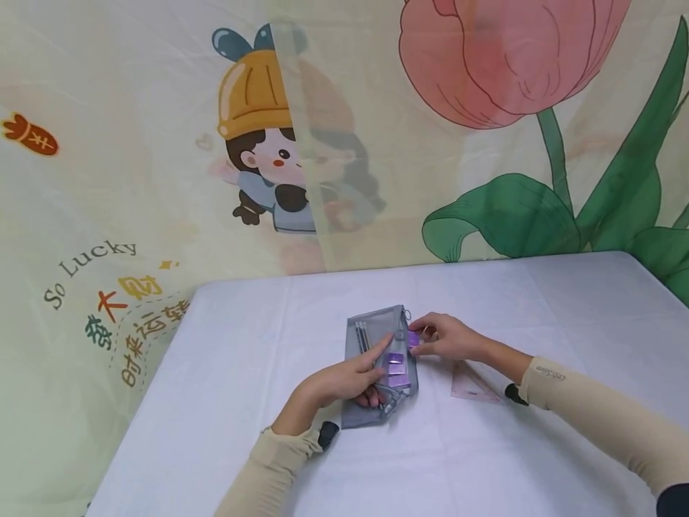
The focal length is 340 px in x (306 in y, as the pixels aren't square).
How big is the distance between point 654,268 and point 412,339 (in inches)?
23.03

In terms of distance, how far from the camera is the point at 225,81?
1.666 ft

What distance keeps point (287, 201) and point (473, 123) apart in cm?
34.6

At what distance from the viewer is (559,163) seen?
53.3 cm

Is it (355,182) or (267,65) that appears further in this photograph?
(355,182)

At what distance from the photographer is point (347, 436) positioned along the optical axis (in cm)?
49.3

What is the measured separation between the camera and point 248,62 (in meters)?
0.476

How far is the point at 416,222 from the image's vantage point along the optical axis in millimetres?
649

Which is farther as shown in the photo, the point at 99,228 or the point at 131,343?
the point at 131,343

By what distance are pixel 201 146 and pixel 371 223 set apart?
0.318 metres

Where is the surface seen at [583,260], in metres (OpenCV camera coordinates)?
(0.551, 0.004, 0.719)

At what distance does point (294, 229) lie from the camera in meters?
0.680

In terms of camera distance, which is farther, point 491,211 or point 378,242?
point 378,242

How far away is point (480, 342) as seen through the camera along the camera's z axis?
18.33 inches

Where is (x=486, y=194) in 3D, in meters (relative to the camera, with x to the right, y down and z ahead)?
(0.257, -0.129, 0.586)

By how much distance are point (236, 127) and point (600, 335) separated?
2.391 feet

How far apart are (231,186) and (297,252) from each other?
0.195 metres

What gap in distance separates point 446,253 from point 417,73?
1.342 feet

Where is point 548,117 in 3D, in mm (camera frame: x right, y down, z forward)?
(310, -241, 481)

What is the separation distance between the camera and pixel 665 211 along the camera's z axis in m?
0.608

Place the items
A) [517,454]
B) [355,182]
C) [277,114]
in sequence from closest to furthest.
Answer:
1. [517,454]
2. [277,114]
3. [355,182]

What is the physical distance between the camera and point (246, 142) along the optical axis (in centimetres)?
57.1

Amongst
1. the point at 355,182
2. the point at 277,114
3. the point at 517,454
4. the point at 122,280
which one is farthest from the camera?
the point at 122,280
